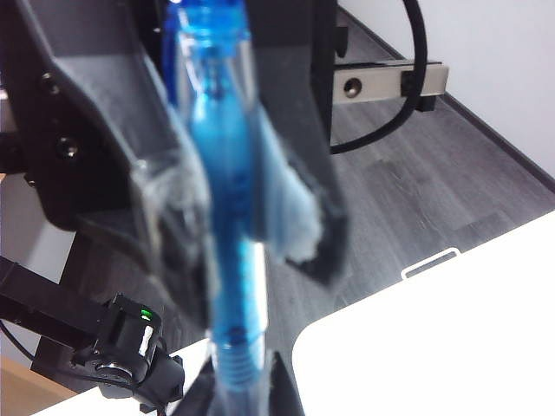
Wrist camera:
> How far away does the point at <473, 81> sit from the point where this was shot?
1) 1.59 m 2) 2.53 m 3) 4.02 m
1)
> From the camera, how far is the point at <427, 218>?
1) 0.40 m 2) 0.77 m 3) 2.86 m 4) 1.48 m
4)
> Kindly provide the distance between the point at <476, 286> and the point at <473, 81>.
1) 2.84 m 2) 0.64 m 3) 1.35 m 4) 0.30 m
3)
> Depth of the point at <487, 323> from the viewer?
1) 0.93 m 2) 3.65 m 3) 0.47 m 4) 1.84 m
3)
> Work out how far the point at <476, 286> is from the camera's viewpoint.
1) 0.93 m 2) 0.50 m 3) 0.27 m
2)
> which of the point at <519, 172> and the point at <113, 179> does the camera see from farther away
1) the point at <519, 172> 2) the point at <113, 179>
1)
